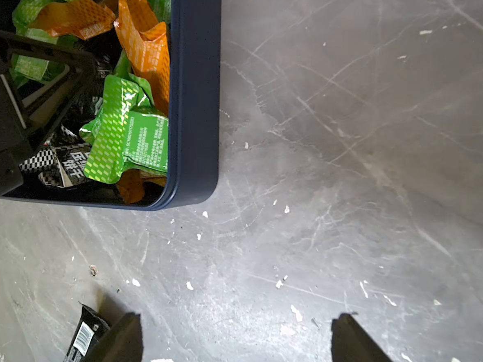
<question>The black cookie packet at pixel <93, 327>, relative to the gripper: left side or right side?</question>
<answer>Left</answer>
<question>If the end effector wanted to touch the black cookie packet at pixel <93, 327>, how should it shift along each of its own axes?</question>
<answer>0.117 m to the left, then 0.128 m down, then 0.091 m forward</answer>
